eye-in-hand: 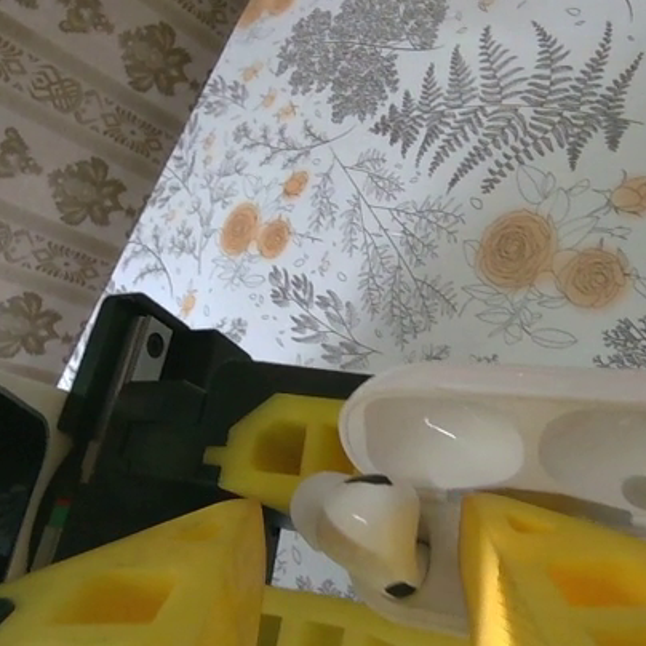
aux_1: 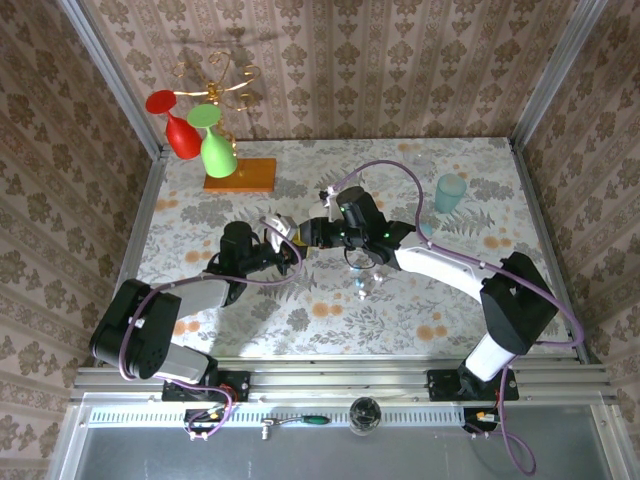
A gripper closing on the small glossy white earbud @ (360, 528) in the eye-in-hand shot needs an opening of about 0.6 inches.
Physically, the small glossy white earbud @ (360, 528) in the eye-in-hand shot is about 0.9 inches in length.
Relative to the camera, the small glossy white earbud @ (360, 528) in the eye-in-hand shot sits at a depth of 3.5 inches.
